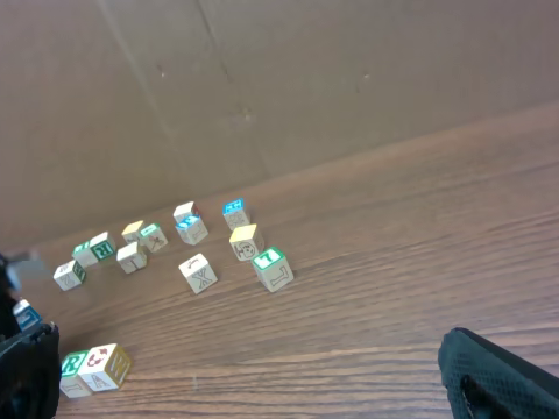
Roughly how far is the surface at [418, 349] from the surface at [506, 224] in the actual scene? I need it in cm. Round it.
It comes to 16 centimetres.
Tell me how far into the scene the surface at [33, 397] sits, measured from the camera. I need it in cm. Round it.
I'd say 8 centimetres.
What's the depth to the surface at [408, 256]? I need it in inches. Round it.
Estimated at 15 inches.
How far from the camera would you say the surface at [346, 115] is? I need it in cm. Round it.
It's roughly 58 centimetres from the lens.
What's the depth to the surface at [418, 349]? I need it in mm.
Looks like 282 millimetres.
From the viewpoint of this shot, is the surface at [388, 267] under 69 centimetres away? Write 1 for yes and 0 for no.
1
